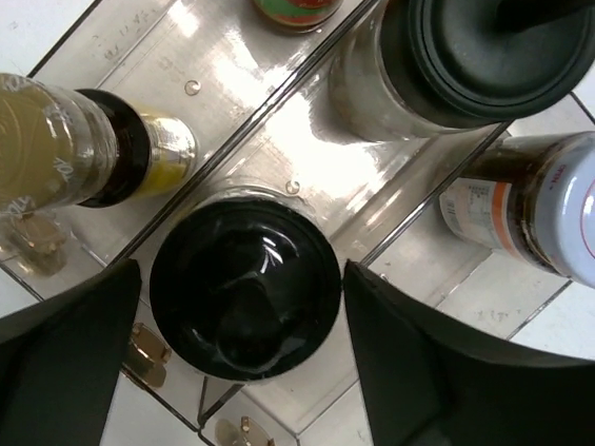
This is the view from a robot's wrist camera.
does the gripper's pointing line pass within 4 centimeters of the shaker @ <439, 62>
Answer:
no
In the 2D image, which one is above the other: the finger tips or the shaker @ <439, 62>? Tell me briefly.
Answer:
In the 2D image, the shaker @ <439, 62> is above the finger tips.
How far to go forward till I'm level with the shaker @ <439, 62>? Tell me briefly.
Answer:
3.5 centimeters forward.
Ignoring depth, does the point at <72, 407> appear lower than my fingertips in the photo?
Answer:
Yes.
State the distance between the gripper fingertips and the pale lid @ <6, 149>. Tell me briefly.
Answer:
Around 8.8 centimeters, I'd say.
